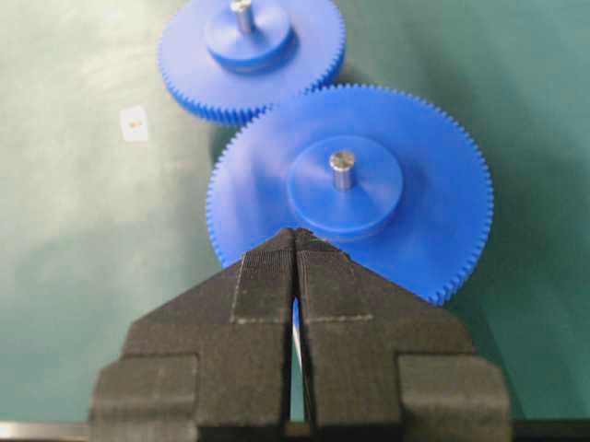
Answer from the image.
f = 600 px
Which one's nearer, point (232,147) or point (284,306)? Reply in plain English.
Going with point (284,306).
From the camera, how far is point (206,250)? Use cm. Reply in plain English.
That's 34.7 centimeters.
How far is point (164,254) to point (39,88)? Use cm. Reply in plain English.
17.8 centimeters
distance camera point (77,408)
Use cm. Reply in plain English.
Its depth is about 31.1 centimeters.
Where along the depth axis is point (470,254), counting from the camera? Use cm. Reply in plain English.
Close to 27.4 centimeters.
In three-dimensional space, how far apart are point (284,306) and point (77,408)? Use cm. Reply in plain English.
Around 24.2 centimeters.
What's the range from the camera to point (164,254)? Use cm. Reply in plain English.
34.9 centimeters.
